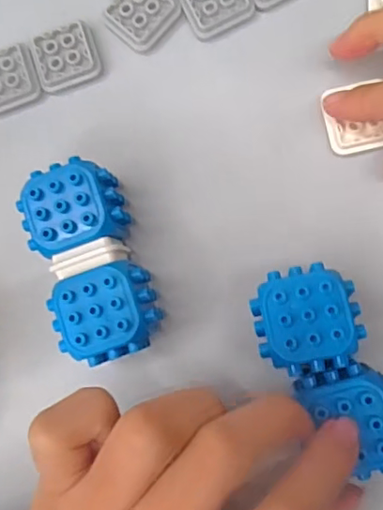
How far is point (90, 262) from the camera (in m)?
0.203
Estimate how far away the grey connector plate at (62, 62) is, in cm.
24.5
